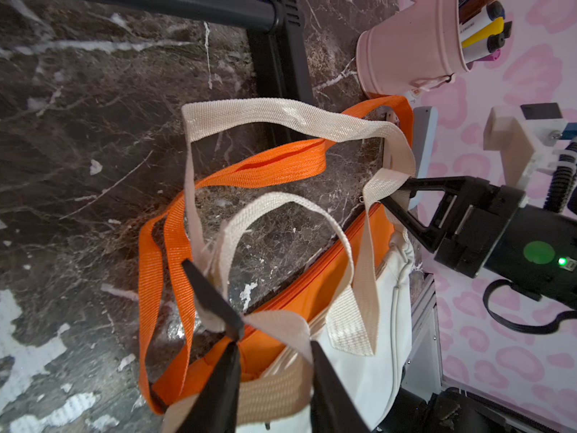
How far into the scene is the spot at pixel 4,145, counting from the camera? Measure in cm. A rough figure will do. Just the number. 11
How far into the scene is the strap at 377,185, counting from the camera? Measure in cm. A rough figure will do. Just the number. 24
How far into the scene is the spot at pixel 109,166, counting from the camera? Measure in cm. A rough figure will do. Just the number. 15
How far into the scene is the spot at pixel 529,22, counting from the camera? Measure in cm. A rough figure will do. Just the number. 39
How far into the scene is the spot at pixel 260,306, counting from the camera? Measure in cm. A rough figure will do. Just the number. 23
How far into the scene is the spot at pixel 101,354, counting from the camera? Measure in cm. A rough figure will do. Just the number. 14
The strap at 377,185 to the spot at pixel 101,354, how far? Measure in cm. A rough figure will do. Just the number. 25
